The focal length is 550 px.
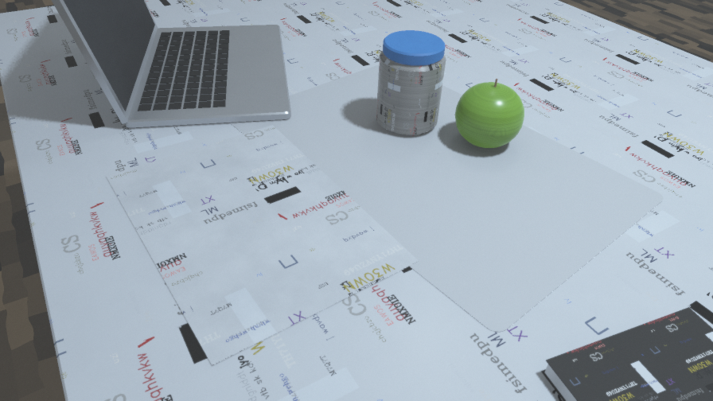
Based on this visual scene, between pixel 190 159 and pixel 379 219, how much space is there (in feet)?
0.791

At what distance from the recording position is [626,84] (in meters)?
0.834

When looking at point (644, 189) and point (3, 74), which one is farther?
point (3, 74)

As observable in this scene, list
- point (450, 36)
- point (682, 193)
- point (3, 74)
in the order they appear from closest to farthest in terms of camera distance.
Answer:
point (682, 193) < point (3, 74) < point (450, 36)

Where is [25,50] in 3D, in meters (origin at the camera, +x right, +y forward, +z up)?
(-0.525, 0.866, 0.238)

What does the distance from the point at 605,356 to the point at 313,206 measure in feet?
1.013

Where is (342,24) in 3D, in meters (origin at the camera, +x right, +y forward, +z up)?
(-0.025, 0.993, 0.321)

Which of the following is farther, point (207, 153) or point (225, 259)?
point (207, 153)

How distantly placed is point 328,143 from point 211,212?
181 mm

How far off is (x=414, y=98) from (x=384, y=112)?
0.153ft

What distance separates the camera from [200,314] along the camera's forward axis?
1.522ft

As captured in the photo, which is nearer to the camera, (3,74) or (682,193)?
(682,193)

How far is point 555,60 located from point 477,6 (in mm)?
263

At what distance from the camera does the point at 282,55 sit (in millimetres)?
851

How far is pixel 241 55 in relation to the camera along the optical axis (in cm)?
84.6

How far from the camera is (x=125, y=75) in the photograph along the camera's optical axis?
0.716 meters

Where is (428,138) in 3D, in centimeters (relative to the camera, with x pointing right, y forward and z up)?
(9.2, 69.6, 8.0)

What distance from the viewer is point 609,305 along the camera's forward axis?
487mm

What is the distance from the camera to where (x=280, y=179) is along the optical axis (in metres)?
0.618

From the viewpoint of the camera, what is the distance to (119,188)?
1.953ft

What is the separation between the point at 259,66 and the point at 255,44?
8.4cm

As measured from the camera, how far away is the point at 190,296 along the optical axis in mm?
480

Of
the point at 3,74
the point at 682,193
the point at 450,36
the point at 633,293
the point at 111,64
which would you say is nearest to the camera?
the point at 633,293
